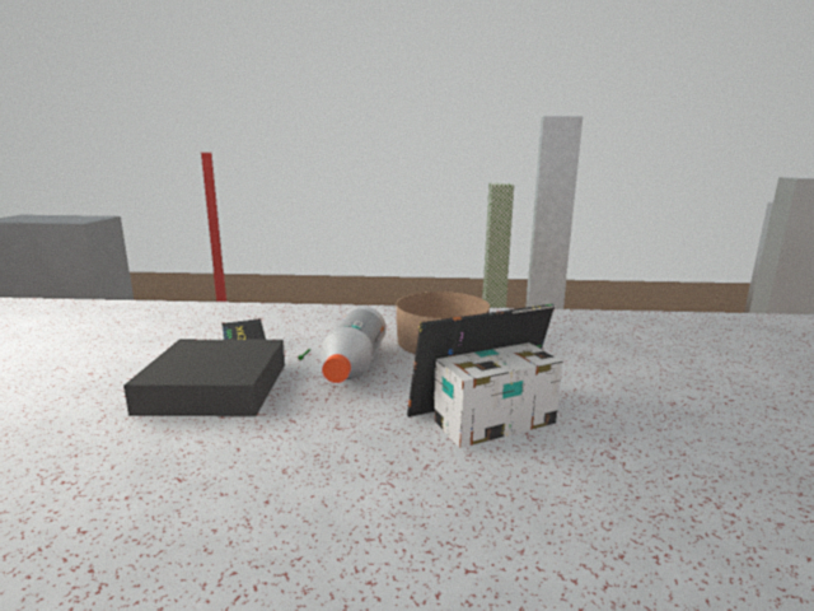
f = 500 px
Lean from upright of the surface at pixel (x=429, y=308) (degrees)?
Around 2 degrees
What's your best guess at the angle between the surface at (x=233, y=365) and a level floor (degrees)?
Around 0 degrees
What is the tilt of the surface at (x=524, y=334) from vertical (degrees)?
Around 14 degrees
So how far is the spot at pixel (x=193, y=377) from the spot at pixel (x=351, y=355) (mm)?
Around 166 millimetres
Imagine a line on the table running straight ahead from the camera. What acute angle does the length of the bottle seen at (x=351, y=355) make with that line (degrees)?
Around 8 degrees
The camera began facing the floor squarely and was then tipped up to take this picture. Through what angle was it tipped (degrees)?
Around 73 degrees
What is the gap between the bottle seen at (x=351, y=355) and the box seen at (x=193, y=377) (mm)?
Around 51 millimetres
